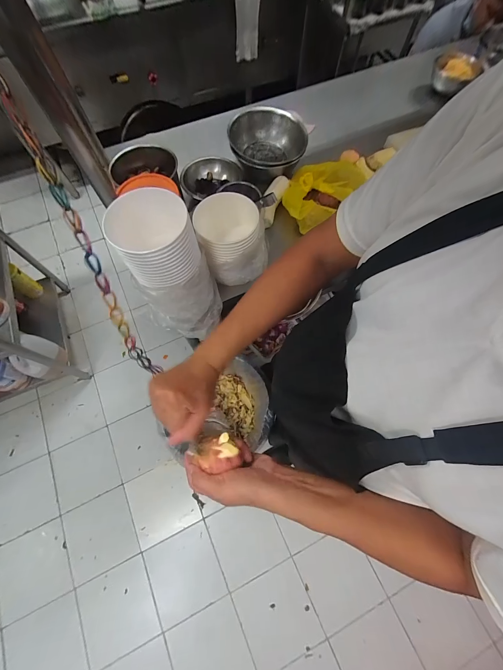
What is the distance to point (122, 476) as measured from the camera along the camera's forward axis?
133.2 centimetres

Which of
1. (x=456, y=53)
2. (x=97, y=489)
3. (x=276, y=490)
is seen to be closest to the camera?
(x=276, y=490)

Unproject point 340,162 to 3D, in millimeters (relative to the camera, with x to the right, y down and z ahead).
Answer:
(248, -481, 747)

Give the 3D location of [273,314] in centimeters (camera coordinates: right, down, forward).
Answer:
(3.4, -3.2, 41.3)

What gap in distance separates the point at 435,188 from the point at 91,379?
1689 mm

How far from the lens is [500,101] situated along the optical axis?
190 millimetres

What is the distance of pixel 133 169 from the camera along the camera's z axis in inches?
29.93

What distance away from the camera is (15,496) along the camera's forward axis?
4.293 ft

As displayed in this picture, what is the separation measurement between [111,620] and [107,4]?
9.482 ft

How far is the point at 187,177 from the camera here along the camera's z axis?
78.3cm

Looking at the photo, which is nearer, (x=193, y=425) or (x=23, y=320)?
(x=193, y=425)

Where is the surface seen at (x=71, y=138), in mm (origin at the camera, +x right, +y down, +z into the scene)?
(-278, -305, 414)

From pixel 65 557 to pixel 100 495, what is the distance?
26.2cm

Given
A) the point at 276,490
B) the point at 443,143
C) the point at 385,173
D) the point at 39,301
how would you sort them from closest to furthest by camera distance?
the point at 443,143, the point at 385,173, the point at 276,490, the point at 39,301

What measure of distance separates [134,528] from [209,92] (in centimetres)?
264.2

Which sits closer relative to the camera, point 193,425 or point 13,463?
point 193,425

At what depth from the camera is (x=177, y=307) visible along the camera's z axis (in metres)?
0.557

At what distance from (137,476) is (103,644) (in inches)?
24.61

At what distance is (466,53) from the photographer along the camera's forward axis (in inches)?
39.66

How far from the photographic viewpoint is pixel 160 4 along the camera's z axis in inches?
56.26

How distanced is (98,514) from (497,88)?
69.33 inches

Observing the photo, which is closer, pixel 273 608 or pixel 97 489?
pixel 273 608

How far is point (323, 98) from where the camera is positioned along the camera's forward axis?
1017mm
